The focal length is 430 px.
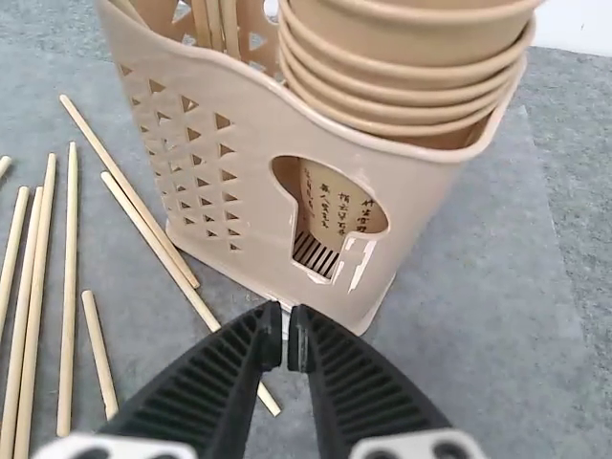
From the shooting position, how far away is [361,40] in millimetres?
102

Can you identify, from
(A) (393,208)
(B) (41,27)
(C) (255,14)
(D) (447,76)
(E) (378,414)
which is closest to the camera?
(E) (378,414)

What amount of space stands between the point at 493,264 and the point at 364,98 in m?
0.212

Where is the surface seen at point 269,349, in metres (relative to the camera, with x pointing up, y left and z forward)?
(-0.032, 0.013, 0.117)

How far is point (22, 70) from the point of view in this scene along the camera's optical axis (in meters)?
0.329

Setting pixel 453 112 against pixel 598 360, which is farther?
pixel 598 360

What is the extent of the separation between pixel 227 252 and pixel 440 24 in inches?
7.36

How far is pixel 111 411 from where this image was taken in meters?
0.217

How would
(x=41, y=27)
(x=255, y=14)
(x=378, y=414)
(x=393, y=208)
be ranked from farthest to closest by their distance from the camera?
1. (x=41, y=27)
2. (x=255, y=14)
3. (x=393, y=208)
4. (x=378, y=414)

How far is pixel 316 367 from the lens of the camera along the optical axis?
0.100 m

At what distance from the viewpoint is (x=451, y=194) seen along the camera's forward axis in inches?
12.46

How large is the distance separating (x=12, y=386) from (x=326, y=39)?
22.8 cm

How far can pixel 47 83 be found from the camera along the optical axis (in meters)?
0.325

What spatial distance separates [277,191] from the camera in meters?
0.175

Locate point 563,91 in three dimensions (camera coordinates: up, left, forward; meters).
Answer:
(0.126, -0.226, 0.393)

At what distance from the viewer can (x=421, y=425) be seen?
3.19 inches

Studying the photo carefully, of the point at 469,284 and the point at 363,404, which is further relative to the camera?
the point at 469,284

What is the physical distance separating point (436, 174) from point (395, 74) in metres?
0.034

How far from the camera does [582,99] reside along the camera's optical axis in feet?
1.282

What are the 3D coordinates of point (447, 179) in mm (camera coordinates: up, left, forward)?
(16, -40, 132)

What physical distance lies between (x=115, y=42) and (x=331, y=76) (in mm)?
88

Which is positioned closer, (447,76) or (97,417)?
(447,76)

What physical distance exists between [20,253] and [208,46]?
0.165 meters
